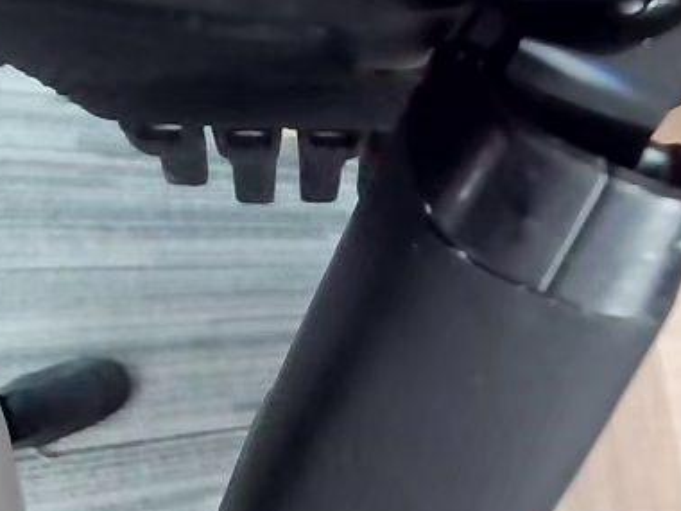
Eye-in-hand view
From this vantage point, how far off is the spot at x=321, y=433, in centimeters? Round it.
5 centimeters
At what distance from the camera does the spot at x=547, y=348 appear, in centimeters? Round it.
5 centimeters
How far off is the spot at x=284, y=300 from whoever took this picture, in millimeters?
647 millimeters
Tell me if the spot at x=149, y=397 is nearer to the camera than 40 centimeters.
no
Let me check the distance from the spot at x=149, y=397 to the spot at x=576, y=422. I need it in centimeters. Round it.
57 centimeters
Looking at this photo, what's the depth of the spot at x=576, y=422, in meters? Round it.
0.05 meters
